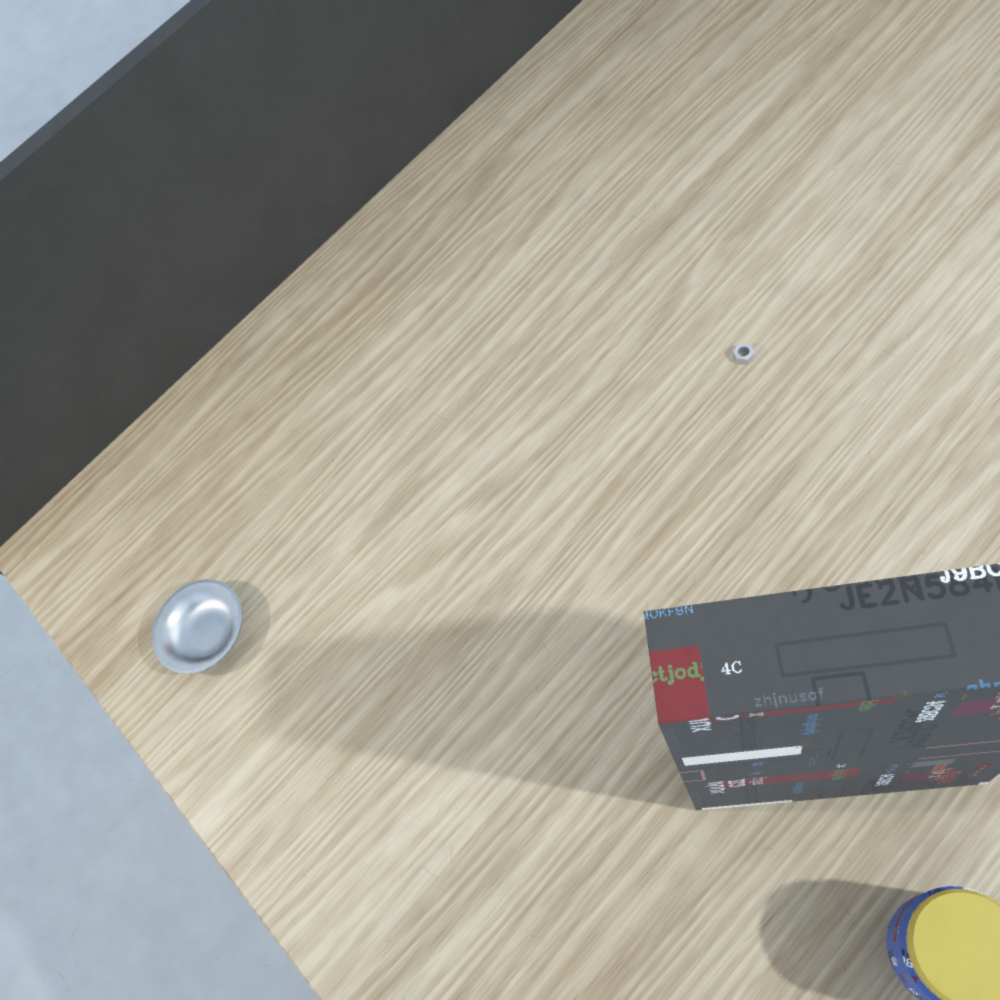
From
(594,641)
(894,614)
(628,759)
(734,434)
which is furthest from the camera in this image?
(734,434)

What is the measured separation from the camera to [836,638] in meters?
0.42

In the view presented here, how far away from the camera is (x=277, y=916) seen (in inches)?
27.82

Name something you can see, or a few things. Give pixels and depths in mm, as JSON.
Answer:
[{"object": "box", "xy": [832, 689], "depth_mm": 412}]

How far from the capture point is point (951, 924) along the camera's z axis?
51.8 centimetres

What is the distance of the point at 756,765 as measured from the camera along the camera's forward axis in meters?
0.53

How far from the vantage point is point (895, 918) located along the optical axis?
1.904 feet

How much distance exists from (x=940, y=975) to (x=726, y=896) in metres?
0.15

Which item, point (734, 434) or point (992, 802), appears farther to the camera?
point (734, 434)

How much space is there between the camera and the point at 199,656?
81.9 cm

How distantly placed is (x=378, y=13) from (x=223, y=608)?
0.59 metres

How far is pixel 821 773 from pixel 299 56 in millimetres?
758

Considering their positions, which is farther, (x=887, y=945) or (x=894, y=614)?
(x=887, y=945)

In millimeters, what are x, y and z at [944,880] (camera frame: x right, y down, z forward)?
(292, 250, 609)

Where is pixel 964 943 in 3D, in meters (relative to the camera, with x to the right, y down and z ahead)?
(0.257, 0.246, 0.513)

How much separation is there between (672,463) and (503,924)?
1.270 ft

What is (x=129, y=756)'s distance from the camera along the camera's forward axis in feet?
5.10

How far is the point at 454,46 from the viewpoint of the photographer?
3.238ft
